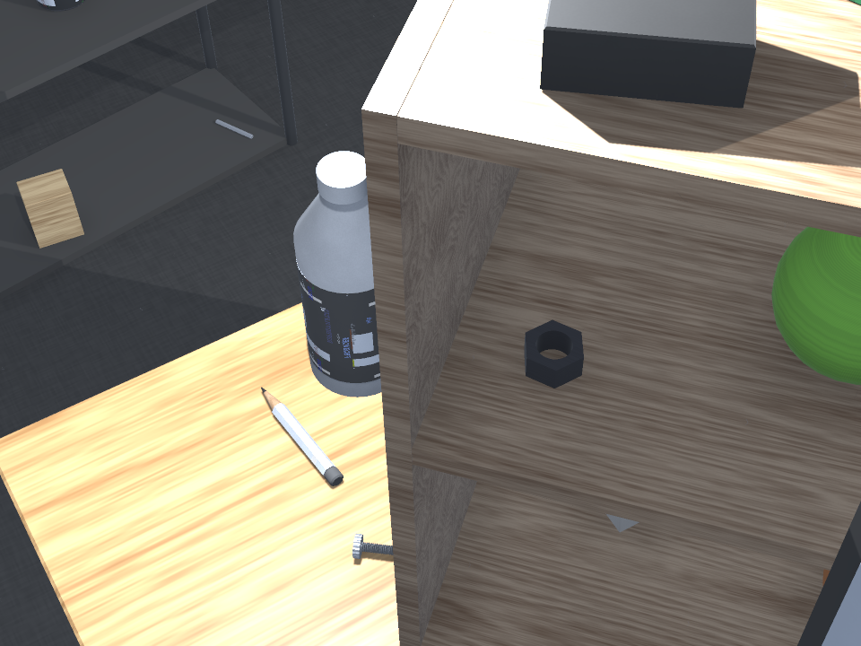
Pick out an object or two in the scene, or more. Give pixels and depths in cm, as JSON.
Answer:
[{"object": "bolt", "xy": [369, 547], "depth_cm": 76.6}, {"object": "bottle", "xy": [339, 278], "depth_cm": 76.0}]

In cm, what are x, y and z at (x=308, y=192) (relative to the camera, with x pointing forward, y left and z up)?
(202.9, 18.7, 20.1)

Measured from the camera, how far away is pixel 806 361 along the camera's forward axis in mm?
576

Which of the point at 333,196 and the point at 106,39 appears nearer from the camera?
the point at 333,196

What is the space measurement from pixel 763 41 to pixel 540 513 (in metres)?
0.389

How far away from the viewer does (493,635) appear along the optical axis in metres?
0.726

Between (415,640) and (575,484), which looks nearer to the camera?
(575,484)

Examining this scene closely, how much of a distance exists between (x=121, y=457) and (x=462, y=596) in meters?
0.235

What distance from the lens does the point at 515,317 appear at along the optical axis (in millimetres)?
623

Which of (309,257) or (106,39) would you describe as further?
(106,39)

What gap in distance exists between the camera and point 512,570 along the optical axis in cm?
75.2

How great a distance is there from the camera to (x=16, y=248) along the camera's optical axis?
194.3cm

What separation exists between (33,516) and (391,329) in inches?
14.78

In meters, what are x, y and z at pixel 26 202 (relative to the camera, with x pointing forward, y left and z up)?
(1.880, 0.577, 0.172)

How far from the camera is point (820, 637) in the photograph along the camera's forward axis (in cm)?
46.3

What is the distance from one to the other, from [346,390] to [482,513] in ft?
0.419

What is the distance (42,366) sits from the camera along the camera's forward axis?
1817 mm

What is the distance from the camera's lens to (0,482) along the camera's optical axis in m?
1.696
